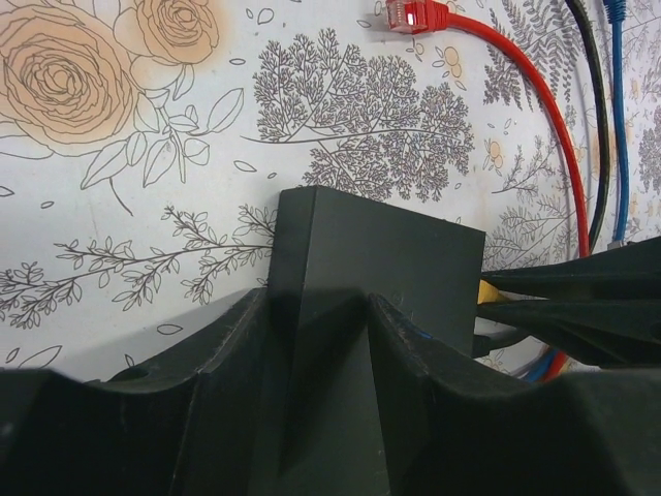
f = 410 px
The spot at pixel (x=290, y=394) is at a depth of 13 centimeters.
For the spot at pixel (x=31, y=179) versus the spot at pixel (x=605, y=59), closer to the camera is the spot at pixel (x=31, y=179).
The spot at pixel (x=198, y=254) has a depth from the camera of 14 centimeters.
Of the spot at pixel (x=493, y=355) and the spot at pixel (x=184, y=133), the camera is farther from the spot at pixel (x=493, y=355).
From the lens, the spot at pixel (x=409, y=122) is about 20 centimeters away.
